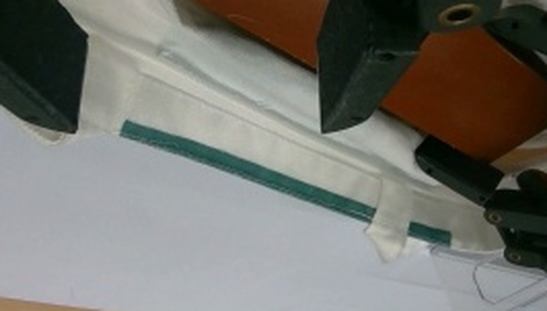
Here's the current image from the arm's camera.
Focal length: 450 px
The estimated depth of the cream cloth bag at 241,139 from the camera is 206 millimetres.
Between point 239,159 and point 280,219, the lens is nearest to point 239,159.
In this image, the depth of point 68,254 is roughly 342 millimetres.
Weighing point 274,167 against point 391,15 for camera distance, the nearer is point 391,15.
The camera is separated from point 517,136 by 222 millimetres.
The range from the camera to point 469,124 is 211 millimetres.
